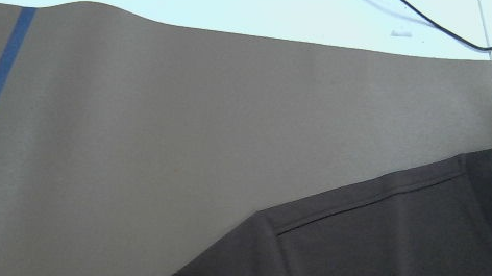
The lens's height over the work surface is 25.2 centimeters.
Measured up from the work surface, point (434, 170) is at 0.0 centimeters.
